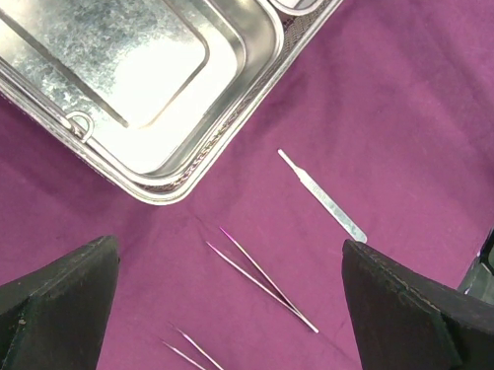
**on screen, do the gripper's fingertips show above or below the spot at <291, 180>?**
below

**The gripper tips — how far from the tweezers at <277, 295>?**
approx. 223 millimeters

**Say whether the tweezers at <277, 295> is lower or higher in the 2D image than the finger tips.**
lower

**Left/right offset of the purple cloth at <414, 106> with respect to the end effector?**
right by 182 millimeters

